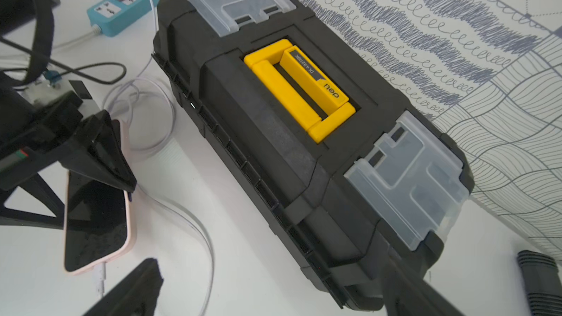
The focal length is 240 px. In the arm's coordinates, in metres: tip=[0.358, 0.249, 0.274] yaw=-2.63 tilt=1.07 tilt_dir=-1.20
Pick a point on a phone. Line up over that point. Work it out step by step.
Phone: at (96, 218)
Where the gripper would land: (216, 295)
Gap right in the image ~ -0.138 m
Gap up in the image ~ 0.058 m
Image right, in the arm's axes = (cos(yaw), sin(yaw)) = (cos(-2.63), sin(-2.63)) = (-0.872, -0.490)
Image up, in the arm's axes = (-sin(yaw), cos(yaw)) = (0.490, -0.872)
Move = gap right * image right + gap up * image up = -0.138 * (-0.872, -0.490) + 0.058 * (0.490, -0.872) = (0.149, 0.017) m
New position = tip + move = (0.358, 0.249) + (0.149, 0.017) = (0.507, 0.266) m
Distance to move = sqrt(0.149**2 + 0.017**2) = 0.150 m
Already lined up (within 0.02 m)? 0.150 >= 0.02, so no
